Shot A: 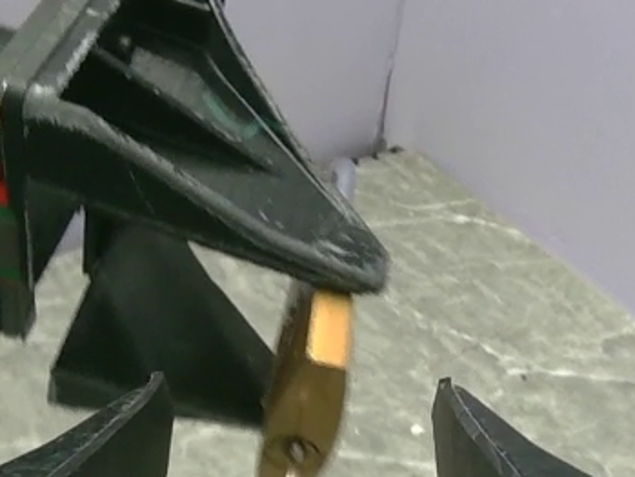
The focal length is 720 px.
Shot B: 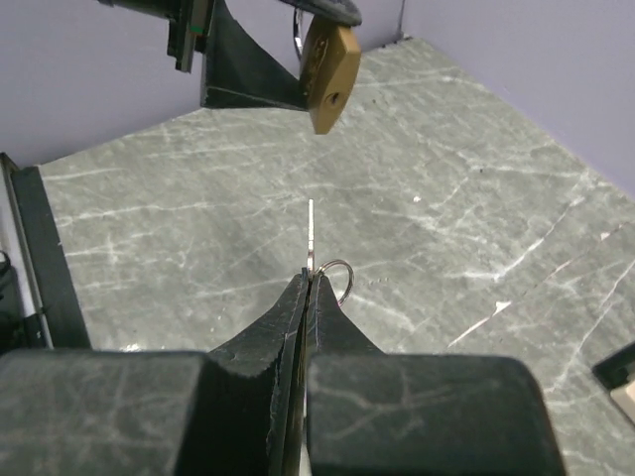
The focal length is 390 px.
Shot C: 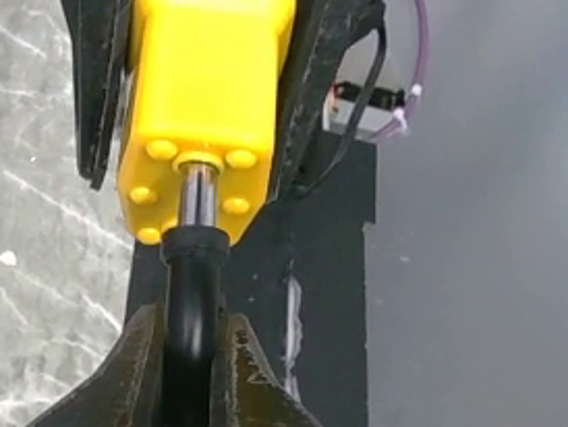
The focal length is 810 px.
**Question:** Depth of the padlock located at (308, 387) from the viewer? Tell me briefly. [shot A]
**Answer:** Depth: 6.0 inches.

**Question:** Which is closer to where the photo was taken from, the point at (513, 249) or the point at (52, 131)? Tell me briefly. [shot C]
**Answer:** The point at (52, 131), I think.

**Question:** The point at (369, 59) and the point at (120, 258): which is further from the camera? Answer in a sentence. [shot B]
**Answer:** It's the point at (369, 59).

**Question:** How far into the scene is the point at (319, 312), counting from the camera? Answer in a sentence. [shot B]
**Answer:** Its depth is about 4.1 inches.

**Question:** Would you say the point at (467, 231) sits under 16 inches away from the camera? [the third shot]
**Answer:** Nope

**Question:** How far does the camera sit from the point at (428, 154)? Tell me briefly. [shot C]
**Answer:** About 24.0 inches.

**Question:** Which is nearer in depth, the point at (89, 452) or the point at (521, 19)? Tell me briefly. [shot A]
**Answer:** Closer: the point at (89, 452)

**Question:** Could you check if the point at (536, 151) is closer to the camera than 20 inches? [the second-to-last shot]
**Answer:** Nope

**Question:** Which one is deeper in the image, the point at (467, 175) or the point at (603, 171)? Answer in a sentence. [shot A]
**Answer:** The point at (467, 175) lies farther out.

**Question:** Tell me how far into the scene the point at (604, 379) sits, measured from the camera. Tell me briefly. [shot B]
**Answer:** About 15.8 inches from the camera.

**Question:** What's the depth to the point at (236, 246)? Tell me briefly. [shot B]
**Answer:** 19.3 inches from the camera.

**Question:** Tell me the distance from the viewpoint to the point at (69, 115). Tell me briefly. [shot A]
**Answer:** Close to 5.5 inches.

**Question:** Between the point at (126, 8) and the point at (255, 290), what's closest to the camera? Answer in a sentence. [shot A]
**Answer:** I'd say the point at (126, 8).

